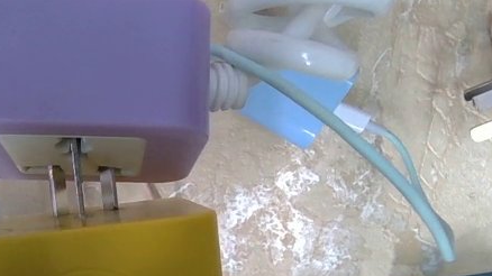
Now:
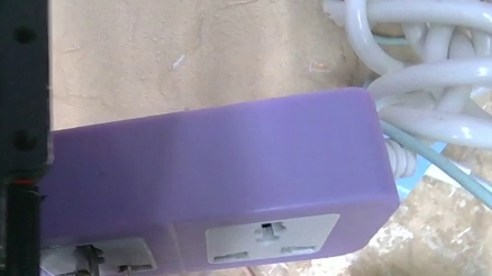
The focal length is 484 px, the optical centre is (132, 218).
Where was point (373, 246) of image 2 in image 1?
[282, 188]
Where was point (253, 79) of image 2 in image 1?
hidden
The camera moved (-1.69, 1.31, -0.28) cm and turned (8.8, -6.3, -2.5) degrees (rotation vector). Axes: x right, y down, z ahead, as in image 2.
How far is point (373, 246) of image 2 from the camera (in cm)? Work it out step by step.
Match in image 1: (282, 188)
Lens distortion: small
Corrected for the turn = (282, 188) rotated by (-8.8, 6.3, 2.5) degrees = (343, 271)
Disparity in x = 343 - 373 = -30 px
Pixels from centre = 343 - 132 = 211 px
Depth = (focal length * move right - pixels from centre * move ahead) / disparity = (484 * (-1.69) - 211 * (-0.28)) / (-30) = (-817.96 - (-59.08)) / (-30) = -758.88 / (-30) = 25.3 cm
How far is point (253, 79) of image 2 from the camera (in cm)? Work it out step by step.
Match in image 1: hidden, so can't triangulate
Depth ≈ 25.1 cm
